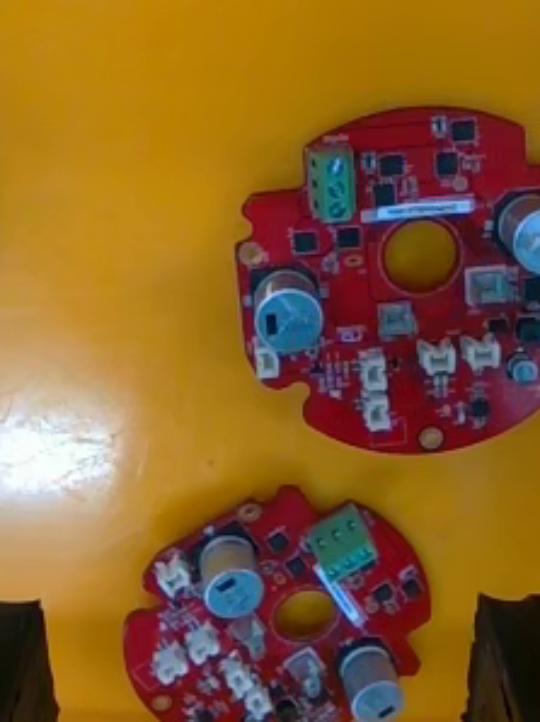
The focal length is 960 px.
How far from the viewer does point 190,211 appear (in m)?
0.24

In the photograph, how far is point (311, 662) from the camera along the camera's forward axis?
0.31m

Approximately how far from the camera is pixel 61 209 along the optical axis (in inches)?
9.22

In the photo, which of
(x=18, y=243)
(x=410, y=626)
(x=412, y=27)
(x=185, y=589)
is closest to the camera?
(x=412, y=27)

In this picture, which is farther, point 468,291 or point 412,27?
point 468,291

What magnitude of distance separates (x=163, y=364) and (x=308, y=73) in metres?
0.09

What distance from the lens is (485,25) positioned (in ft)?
0.70

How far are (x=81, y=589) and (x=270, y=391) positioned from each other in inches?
3.50

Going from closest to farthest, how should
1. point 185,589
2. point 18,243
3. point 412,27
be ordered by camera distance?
point 412,27 < point 18,243 < point 185,589

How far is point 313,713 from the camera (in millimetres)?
316

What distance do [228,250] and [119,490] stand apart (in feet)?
0.27

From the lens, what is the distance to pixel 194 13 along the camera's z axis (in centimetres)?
20.9

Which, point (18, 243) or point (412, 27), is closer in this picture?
point (412, 27)

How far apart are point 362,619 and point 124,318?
0.12 metres

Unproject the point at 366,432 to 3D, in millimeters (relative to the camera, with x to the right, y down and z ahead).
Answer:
(25, 18, 255)

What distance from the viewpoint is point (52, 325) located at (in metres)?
0.25

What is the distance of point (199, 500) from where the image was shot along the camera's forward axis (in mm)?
284

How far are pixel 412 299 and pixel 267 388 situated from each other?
0.05 metres

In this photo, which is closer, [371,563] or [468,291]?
[468,291]

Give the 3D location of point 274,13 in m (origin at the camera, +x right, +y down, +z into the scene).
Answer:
(0.001, -0.080, 0.210)

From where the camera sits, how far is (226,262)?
244mm

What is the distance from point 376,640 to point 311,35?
0.19m

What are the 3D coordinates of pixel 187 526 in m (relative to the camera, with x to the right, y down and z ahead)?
(-0.024, 0.047, 0.289)
